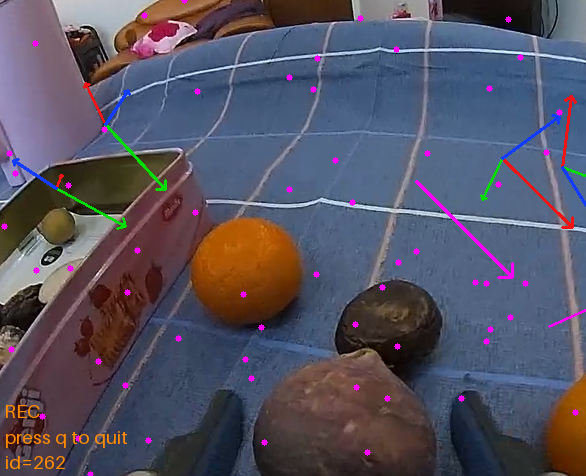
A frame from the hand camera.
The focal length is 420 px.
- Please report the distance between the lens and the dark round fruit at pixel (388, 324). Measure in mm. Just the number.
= 133
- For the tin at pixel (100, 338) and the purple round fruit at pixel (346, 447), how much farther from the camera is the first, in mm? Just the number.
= 80
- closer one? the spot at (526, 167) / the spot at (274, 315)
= spot at (274, 315)
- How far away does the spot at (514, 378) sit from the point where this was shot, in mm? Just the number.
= 127
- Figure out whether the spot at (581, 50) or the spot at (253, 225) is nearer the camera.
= spot at (253, 225)
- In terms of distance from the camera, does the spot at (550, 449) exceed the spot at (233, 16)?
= No
